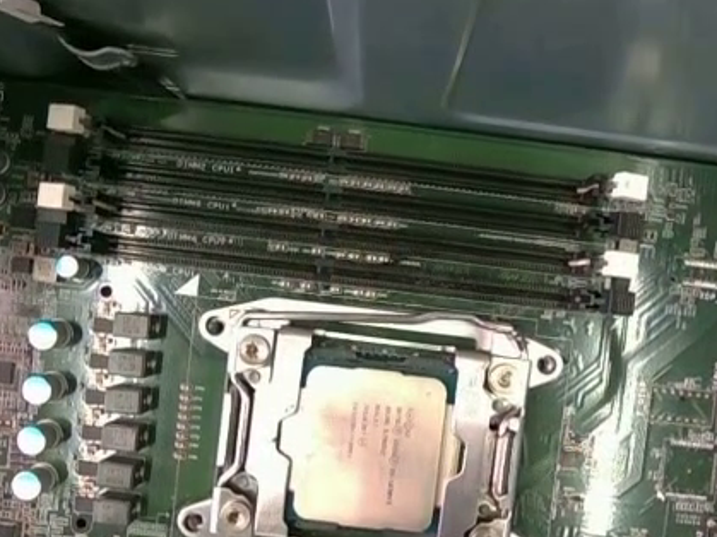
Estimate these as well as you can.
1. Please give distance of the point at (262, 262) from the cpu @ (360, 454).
0.060 meters.
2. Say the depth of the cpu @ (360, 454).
0.184 meters.
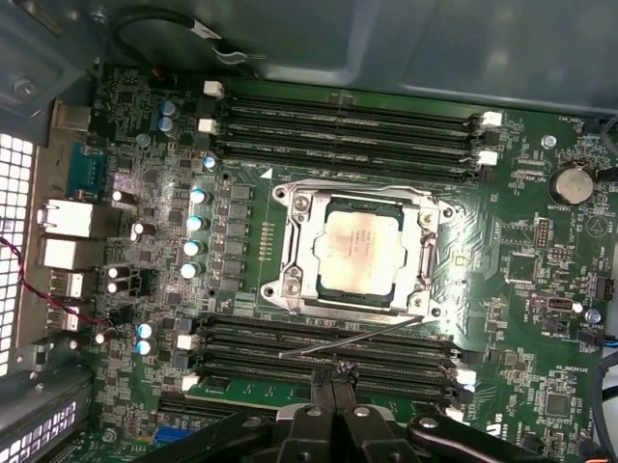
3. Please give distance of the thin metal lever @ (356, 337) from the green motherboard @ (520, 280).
0.099 meters.
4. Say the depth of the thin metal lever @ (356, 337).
0.215 meters.
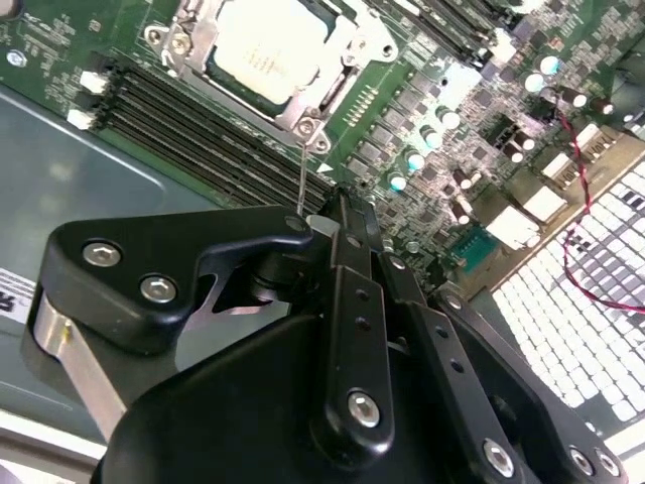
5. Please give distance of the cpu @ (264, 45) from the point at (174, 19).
0.042 meters.
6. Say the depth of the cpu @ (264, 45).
0.182 meters.
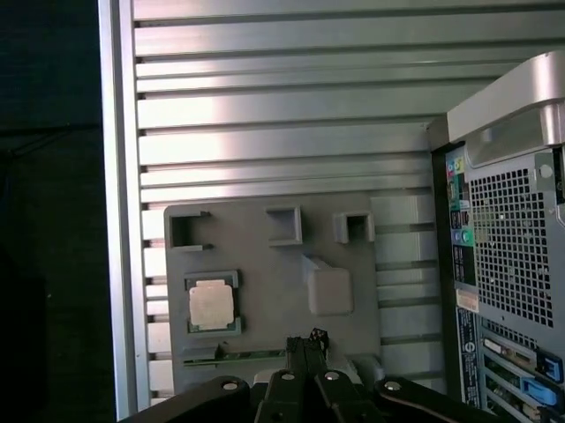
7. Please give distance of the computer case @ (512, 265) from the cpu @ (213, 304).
0.265 meters.
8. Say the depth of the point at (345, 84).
0.378 meters.
